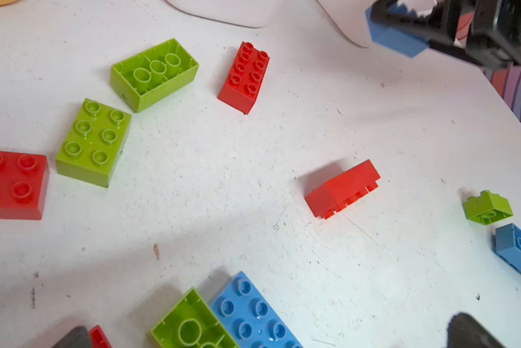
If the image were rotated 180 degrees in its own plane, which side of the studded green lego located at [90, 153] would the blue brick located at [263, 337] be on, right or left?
Left

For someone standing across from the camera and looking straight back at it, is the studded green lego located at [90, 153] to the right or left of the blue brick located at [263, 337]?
Right

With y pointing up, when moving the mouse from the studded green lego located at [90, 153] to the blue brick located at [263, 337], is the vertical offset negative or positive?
Negative

